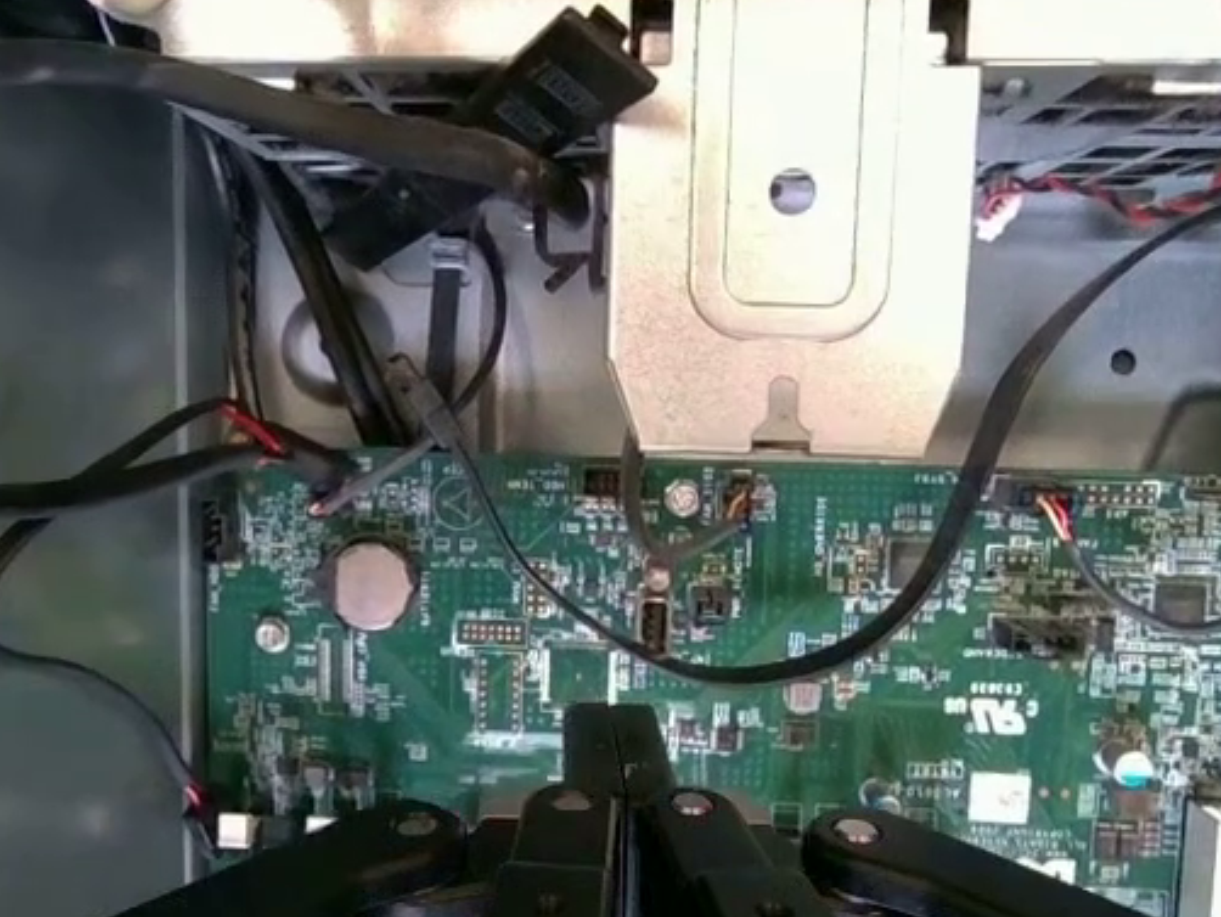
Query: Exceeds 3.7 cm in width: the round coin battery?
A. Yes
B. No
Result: B
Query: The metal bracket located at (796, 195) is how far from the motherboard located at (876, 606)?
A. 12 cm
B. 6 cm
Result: A
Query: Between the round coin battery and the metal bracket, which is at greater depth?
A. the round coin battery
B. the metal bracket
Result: A
